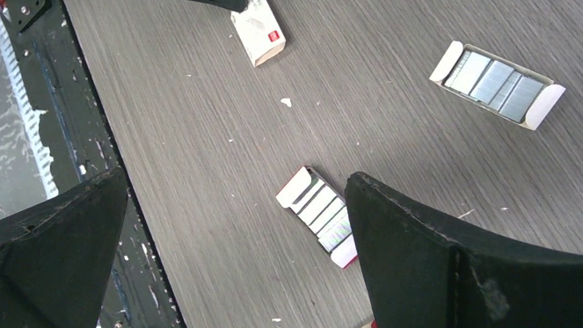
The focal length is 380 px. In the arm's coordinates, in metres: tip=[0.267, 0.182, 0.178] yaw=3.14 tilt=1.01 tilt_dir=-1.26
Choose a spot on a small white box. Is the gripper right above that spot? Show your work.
Small white box: pixel (256, 24)
Where the gripper would land: (332, 168)
Offset right in the picture ≈ -0.057 m
Offset up in the picture ≈ 0.120 m
Picture right, in the arm's axes = (cos(yaw), sin(yaw)) = (cos(3.14), sin(3.14)) = (-1.000, 0.002)
Picture up, in the arm's axes = (-sin(yaw), cos(yaw)) = (-0.002, -1.000)
Move = offset right × picture right + offset up × picture up = -0.057 × (-1.000, 0.002) + 0.120 × (-0.002, -1.000) = (0.057, -0.120) m
New position = tip + move = (0.267, 0.182) + (0.057, -0.120) = (0.324, 0.062) m
Length of the move = √(0.057² + (-0.120)²) = 0.133 m
Lined up (within 0.02 m)? 0.133 ≥ 0.02, so no
